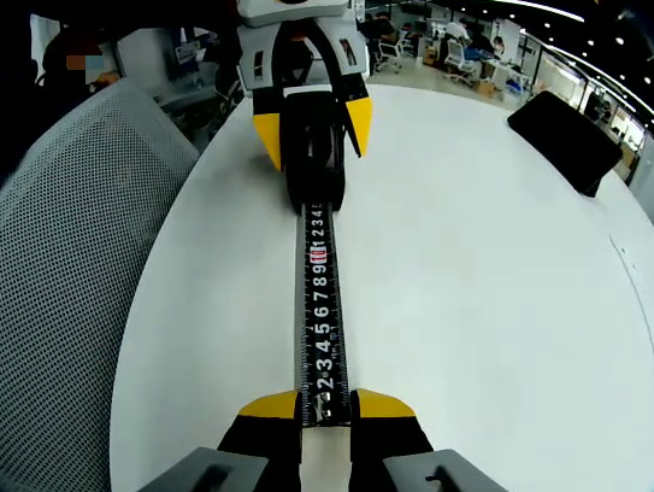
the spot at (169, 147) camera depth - 10.3 in
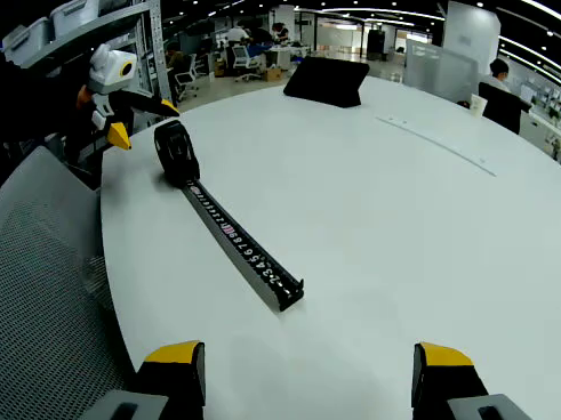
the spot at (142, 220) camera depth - 10.7 in
